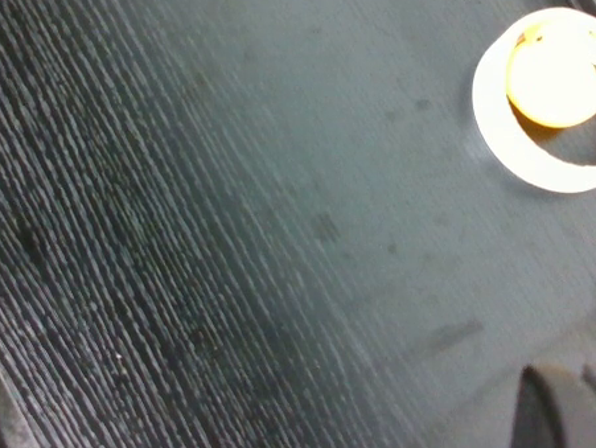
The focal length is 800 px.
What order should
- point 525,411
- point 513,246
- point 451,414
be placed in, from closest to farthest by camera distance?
point 525,411
point 451,414
point 513,246

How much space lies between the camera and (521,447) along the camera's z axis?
0.384 feet

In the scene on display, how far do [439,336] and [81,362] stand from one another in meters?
0.16

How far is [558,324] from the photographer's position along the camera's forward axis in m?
0.39

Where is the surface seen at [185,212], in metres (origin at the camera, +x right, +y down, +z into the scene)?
(-0.049, -0.005, 0.350)

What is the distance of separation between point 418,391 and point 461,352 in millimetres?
29

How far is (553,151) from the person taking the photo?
0.41 m

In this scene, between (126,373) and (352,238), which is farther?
(352,238)

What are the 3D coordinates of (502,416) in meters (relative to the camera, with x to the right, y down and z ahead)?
(0.092, 0.087, 0.371)

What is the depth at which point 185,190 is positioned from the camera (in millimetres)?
352

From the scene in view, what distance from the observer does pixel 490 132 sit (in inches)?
15.65

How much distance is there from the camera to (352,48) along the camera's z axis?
0.39m

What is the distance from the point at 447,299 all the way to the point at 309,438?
3.61 inches

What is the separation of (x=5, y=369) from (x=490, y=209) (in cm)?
23.3

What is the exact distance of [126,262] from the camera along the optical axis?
1.105ft

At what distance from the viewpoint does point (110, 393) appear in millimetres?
323

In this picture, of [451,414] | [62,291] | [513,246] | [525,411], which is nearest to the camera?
[525,411]

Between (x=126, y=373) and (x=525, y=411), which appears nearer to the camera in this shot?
(x=525, y=411)

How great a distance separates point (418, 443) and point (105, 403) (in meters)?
0.14

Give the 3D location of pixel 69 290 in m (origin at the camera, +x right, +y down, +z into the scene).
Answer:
(-0.094, 0.027, 0.327)

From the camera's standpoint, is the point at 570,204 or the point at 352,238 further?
the point at 570,204

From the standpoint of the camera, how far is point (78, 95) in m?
0.35

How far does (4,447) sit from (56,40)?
0.85 m
